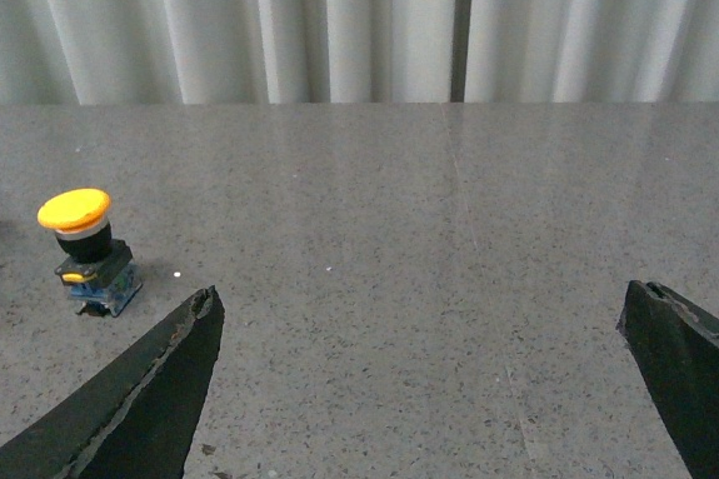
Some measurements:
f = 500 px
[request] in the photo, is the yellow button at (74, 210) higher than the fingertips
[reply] Yes
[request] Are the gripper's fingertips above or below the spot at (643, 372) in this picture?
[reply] Above
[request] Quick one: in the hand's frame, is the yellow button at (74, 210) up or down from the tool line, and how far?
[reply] Down: 87 millimetres
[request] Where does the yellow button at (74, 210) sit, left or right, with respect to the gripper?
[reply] Left
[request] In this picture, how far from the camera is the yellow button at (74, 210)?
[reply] ~291 millimetres
